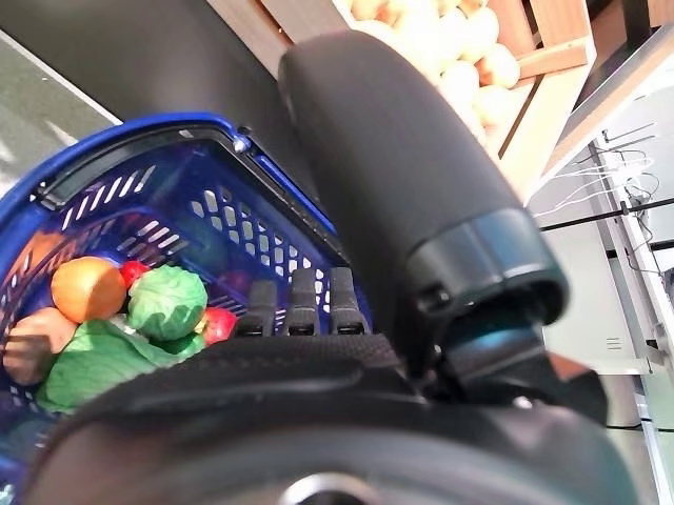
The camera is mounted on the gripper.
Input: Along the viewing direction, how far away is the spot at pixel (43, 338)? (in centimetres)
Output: Somewhere near 29.5 cm.
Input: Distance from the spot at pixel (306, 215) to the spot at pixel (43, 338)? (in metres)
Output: approx 0.272 m
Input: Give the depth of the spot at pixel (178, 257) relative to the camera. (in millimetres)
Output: Maybe 376 mm.
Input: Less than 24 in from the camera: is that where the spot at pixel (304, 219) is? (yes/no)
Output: yes
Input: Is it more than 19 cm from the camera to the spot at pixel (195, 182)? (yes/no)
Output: yes
